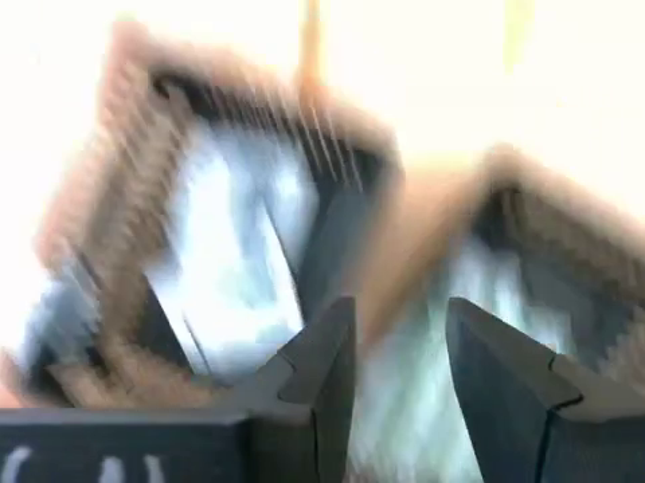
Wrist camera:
- Along the viewing direction, how far away is pixel (579, 281)?
- Looking through the camera, pixel (579, 281) is about 19.3 centimeters away.
- Check whether the distance from the camera to pixel (152, 51) is below 39 centimeters. Return a boolean.
- True
- From where this photo was taken, how far away is pixel (176, 63)?
- The camera is separated from pixel (176, 63) by 22.8 centimeters.
- From this vantage point, how far off is pixel (461, 238)?
- The distance from the camera to pixel (461, 238) comes out to 20.3 centimeters.
- Say the depth of pixel (79, 200).
- The camera sees pixel (79, 200) at a depth of 24.0 centimeters.
- Range to pixel (113, 309)?
- The depth of pixel (113, 309) is 23.8 centimeters.
- what is distance of pixel (262, 167) to the camera
- The camera sees pixel (262, 167) at a depth of 21.8 centimeters.
